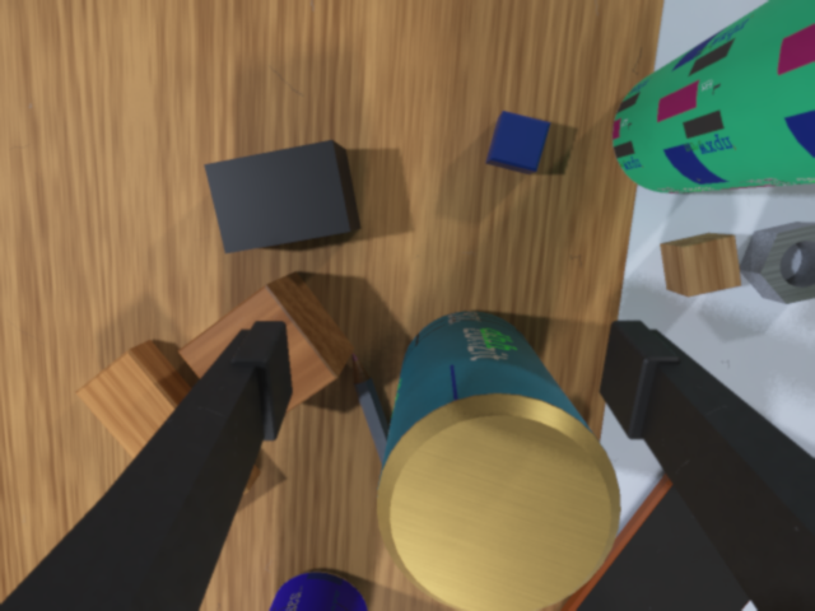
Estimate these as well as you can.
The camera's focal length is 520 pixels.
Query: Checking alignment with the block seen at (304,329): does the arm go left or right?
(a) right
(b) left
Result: b
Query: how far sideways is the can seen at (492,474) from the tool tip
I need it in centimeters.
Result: Right by 1.3 cm
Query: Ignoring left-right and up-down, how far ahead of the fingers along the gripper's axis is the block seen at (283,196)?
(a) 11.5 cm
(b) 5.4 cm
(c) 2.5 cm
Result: a
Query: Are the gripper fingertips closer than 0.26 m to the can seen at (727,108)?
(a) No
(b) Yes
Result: b
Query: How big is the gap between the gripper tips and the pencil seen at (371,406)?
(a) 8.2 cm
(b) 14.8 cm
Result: b
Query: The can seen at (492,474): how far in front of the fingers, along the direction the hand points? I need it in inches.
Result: 0.3 in
